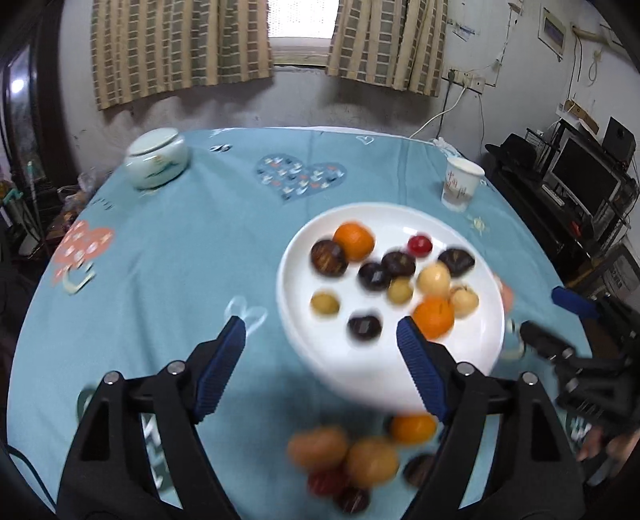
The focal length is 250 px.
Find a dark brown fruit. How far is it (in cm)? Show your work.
Location: (328, 259)
Endpoints: (329, 239), (329, 277)
Size in pixels = 277 − 239 = 38 px
Physical size ≈ 3.9 cm
Depth = focal length × physical size ÷ size in pixels = 250 × 3.9 ÷ 38 = 25.7 cm
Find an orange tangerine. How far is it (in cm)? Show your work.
Location: (354, 241)
Endpoints: (343, 223), (367, 257)
Size in pixels = √((367 − 343)² + (257 − 223)²) = 42 px
Physical size ≈ 4.5 cm
Depth = focal length × physical size ÷ size in pixels = 250 × 4.5 ÷ 42 = 26.8 cm
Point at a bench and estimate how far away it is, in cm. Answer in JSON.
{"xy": [180, 248], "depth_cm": 28.2}
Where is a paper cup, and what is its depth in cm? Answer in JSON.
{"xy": [461, 187], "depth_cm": 35.6}
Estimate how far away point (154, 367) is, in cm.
18.0
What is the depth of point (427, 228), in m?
0.313
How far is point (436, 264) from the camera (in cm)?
25.1
